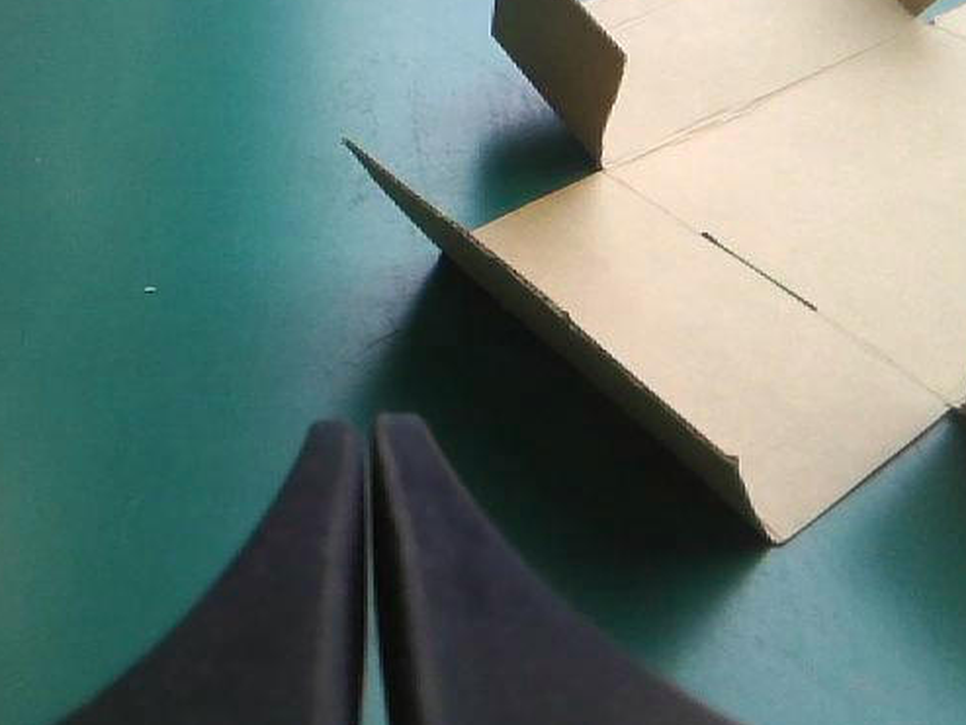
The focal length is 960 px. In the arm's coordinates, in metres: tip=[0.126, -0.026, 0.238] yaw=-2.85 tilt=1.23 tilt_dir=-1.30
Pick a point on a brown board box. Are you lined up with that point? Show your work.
Brown board box: at (765, 274)
Spot straight below the gripper: below the image
Gap right in the image ≈ 0.185 m
Gap up in the image ≈ 0.231 m
Image right, in the arm's axes = (cos(yaw), sin(yaw)) = (cos(-2.85), sin(-2.85)) = (-0.958, -0.287)
Image up, in the arm's axes = (-sin(yaw), cos(yaw)) = (0.287, -0.958)
Move = gap right × image right + gap up × image up = 0.185 × (-0.958, -0.287) + 0.231 × (0.287, -0.958) = (-0.111, -0.274) m
New position = tip + move = (0.126, -0.026) + (-0.111, -0.274) = (0.015, -0.300) m
Distance to move = √((-0.111)² + (-0.274)²) = 0.296 m
Lined up (within 0.02 m)? 0.296 ≥ 0.02, so no
